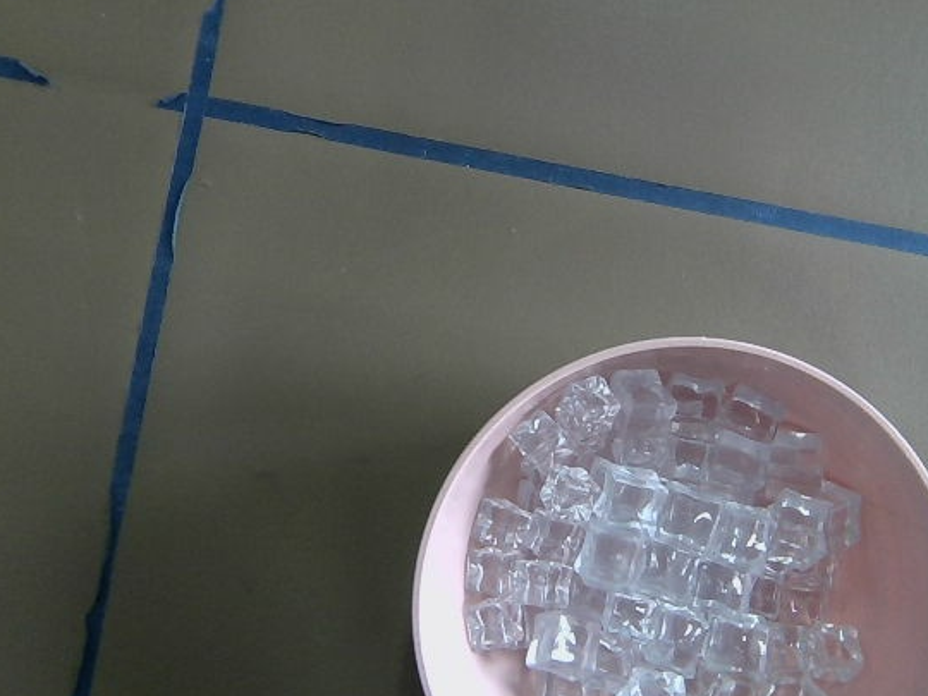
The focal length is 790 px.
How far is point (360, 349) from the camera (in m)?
0.389
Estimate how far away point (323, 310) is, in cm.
38.9
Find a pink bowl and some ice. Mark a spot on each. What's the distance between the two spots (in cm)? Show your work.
Pink bowl: at (899, 592), depth ≈ 32.0 cm
Ice: at (494, 621), depth ≈ 34.0 cm
Offset in the image plane ≈ 16.5 cm
Depth offset = 34.0 - 32.0 = 2.0 cm
Total distance = √(offset in the image plane² + depth offset²) = √(16.5² + 2.0²) = 16.6 cm
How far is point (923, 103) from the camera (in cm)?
38.0
